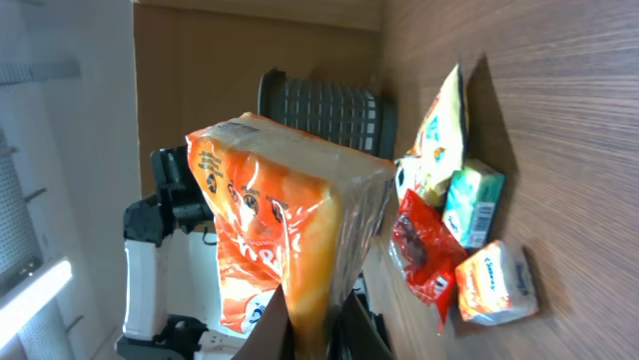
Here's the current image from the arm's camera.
nearest to cam (the spot at pixel (579, 27)|the spot at pixel (89, 171)): the spot at pixel (579, 27)
closer one (the spot at pixel (617, 188), the spot at pixel (524, 212)): the spot at pixel (617, 188)
the spot at pixel (229, 142) observed depth: 8 centimeters
camera depth of the spot at pixel (25, 119): 200 centimeters
dist the spot at pixel (524, 212) to the spot at pixel (89, 171): 270 centimeters
Euclidean the spot at pixel (25, 119)–the spot at pixel (617, 188): 271 centimeters
the spot at pixel (78, 190) z distance from camera: 230 centimeters
